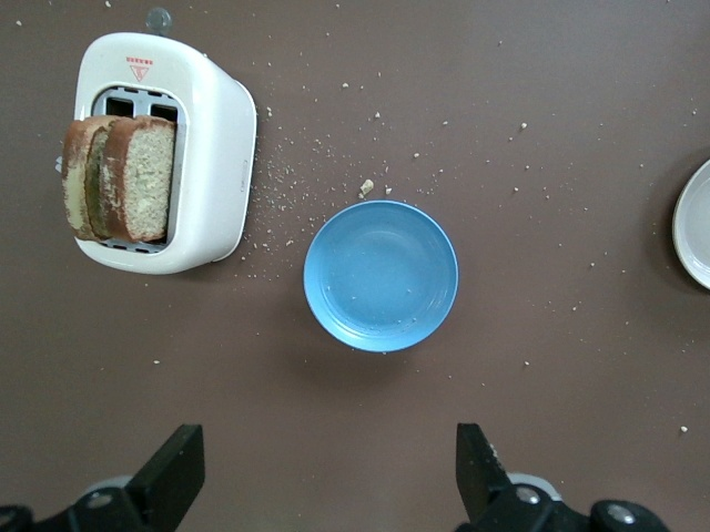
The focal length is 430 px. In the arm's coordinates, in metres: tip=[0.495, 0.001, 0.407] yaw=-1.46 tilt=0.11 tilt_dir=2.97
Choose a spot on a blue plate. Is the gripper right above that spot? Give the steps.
Blue plate: at (381, 274)
Going straight down, the gripper lands at: (360, 259)
Offset right in the image ≈ 0.028 m
Offset up in the image ≈ -0.020 m
Image right, in the arm's axes = (cos(yaw), sin(yaw)) = (cos(-1.46), sin(-1.46)) = (0.111, -0.994)
Image up, in the arm's axes = (-sin(yaw), cos(yaw)) = (0.994, 0.111)
Move = offset right × image right + offset up × image up = 0.028 × (0.111, -0.994) + (-0.020) × (0.994, 0.111) = (-0.017, -0.030) m
Target = tip + move = (0.495, 0.001) + (-0.017, -0.030) = (0.478, -0.029) m
Distance to move = √((-0.017)² + (-0.030)²) = 0.034 m
Lined up (within 0.02 m)? 0.034 ≥ 0.02, so no
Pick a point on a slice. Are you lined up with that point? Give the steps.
Slice: at (137, 163)
Going straight down, the gripper lands at: (360, 259)
Offset right in the image ≈ -0.172 m
Offset up in the image ≈ 0.116 m
Image right, in the arm's axes = (cos(yaw), sin(yaw)) = (cos(-1.46), sin(-1.46)) = (0.111, -0.994)
Image up, in the arm's axes = (-sin(yaw), cos(yaw)) = (0.994, 0.111)
Move = offset right × image right + offset up × image up = -0.172 × (0.111, -0.994) + 0.116 × (0.994, 0.111) = (0.096, 0.184) m
Target = tip + move = (0.495, 0.001) + (0.096, 0.184) = (0.591, 0.185) m
Distance to move = √(0.096² + 0.184²) = 0.208 m
Lined up (within 0.02 m)? 0.208 ≥ 0.02, so no
